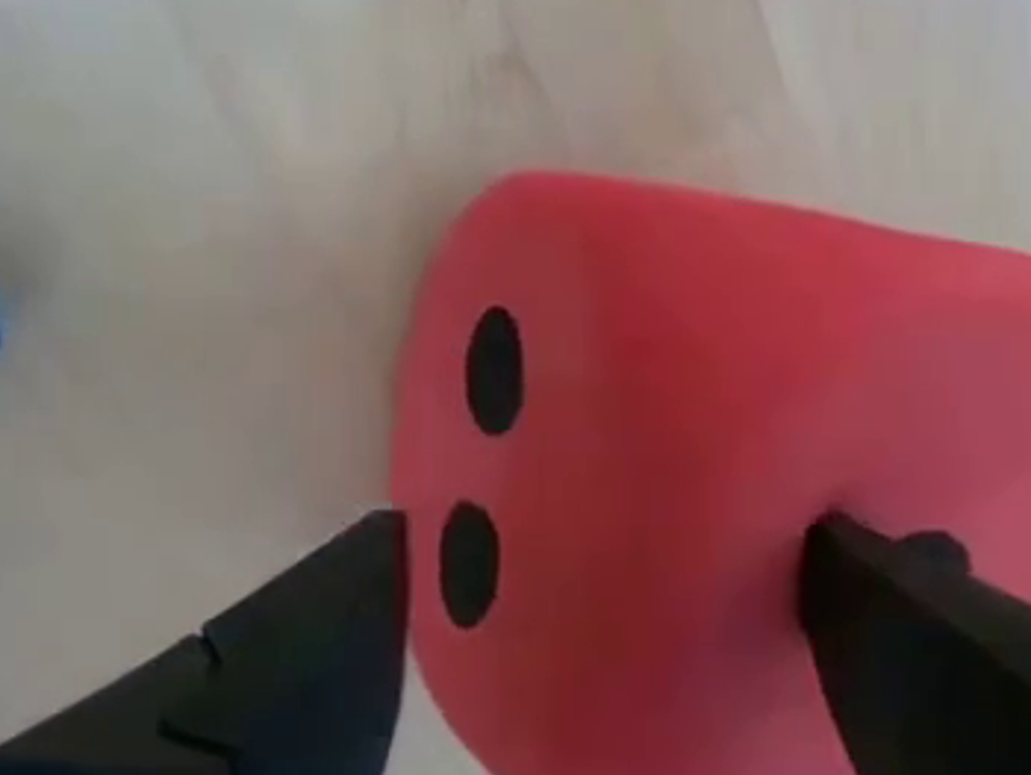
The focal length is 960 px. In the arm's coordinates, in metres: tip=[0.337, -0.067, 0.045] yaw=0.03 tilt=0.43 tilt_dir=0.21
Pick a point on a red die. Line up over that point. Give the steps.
Red die: at (770, 573)
Spot straight below the gripper: (620, 552)
Offset right in the image ≈ 0.010 m
Offset up in the image ≈ 0.002 m
Image right, in the arm's axes = (cos(yaw), sin(yaw)) = (cos(0.03), sin(0.03)) = (1.000, 0.030)
Image up, in the arm's axes = (-sin(yaw), cos(yaw)) = (-0.030, 1.000)
Move = offset right × image right + offset up × image up = 0.010 × (1.000, 0.030) + 0.002 × (-0.030, 1.000) = (0.010, 0.002) m
Target = tip + move = (0.337, -0.067) + (0.010, 0.002) = (0.347, -0.065) m
Length of the move = √(0.010² + 0.002²) = 0.010 m
Lined up before moving (within 0.02 m)? 0.010 < 0.02, so yes
